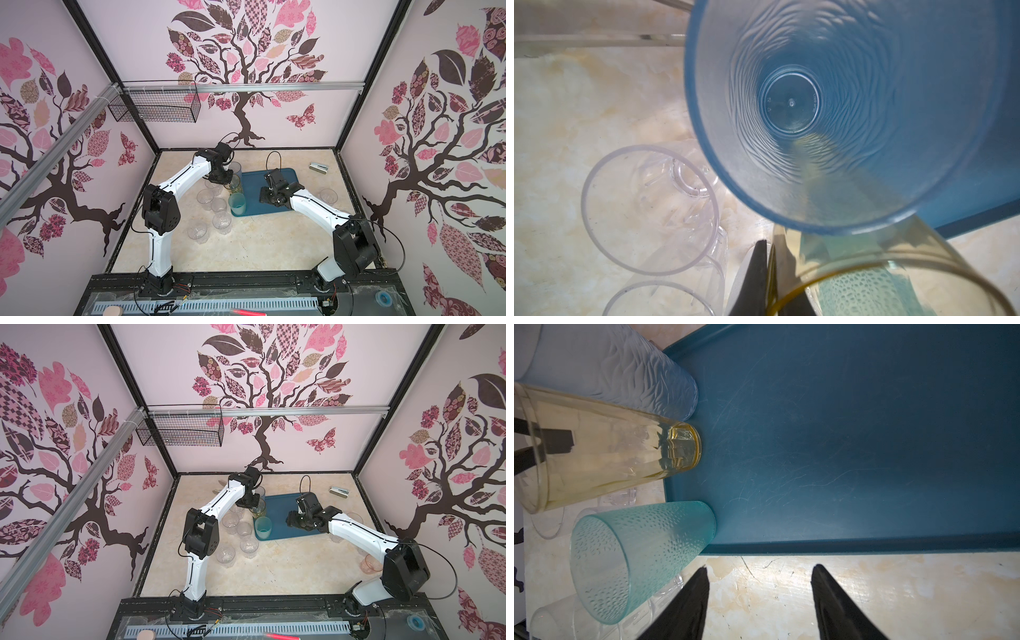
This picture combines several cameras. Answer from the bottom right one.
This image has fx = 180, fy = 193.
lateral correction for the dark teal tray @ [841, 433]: right
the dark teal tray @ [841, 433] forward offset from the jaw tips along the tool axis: 11.8 cm
